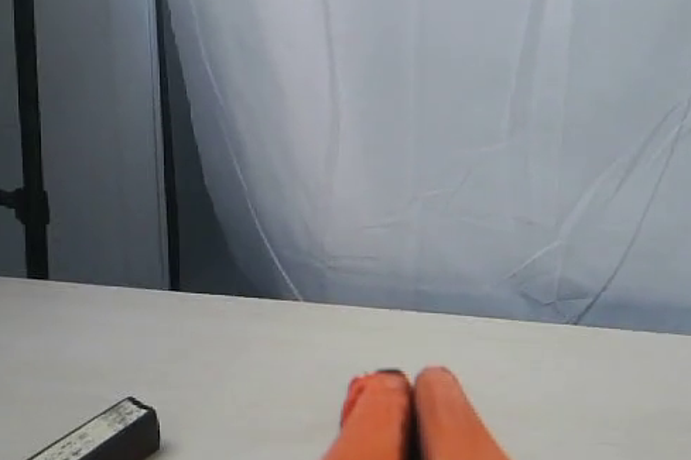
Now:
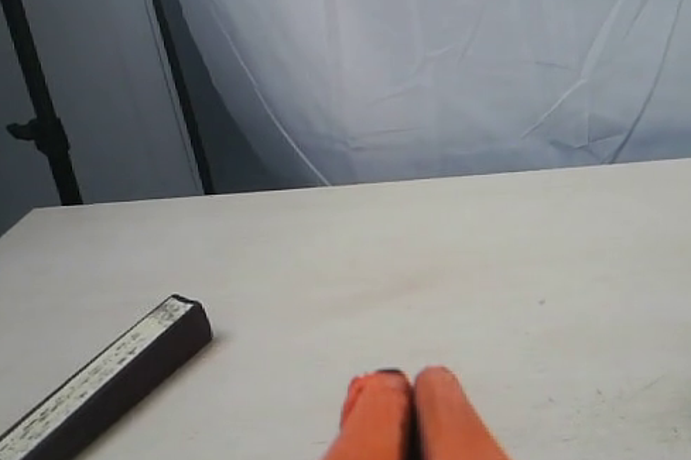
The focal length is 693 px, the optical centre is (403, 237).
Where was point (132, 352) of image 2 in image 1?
[76, 453]
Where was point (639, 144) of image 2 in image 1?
[603, 310]
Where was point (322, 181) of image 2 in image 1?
[296, 296]
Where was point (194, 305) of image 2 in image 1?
[148, 411]
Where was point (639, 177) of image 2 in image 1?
[602, 343]
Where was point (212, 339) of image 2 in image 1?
[159, 449]
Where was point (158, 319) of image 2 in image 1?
[109, 421]
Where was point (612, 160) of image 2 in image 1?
[576, 321]
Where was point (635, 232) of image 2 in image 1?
[593, 399]
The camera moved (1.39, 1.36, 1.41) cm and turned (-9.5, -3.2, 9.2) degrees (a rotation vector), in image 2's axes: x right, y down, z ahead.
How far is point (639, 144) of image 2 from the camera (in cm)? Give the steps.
In image 1: (603, 310)
Lens distortion: small
With the camera's turn undone = (603, 310) rotated by (9.5, 3.2, -9.2) degrees = (646, 159)
Disparity in y = 159 − 144 = 15 px
Pixels from centre = 159 − 237 = -78 px
Depth = (focal length × move down − pixels from centre × move ahead) / disparity = (693 × 1.36 − (-78) × 1.41) / 15 = (942.48 − (-109.98)) / 15 = 1052.46 / 15 = 70.2 cm
